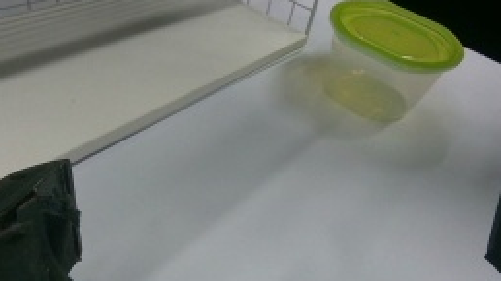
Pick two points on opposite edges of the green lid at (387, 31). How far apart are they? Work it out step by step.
Physical size ≈ 10.2 cm
Endpoints: (333, 8), (459, 63)
Size in pixels = √((459 - 333)² + (63 - 8)²) = 137 px
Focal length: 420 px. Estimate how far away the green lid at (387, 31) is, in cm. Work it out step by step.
Depth = focal length × physical size / size in pixels = 420 × 10.2 / 137 = 31.3 cm
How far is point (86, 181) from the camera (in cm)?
23.5
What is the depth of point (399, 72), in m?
0.29
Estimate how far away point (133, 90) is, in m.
0.28
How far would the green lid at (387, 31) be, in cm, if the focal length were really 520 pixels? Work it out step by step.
Depth = focal length × physical size / size in pixels = 520 × 10.2 / 137 = 38.7 cm
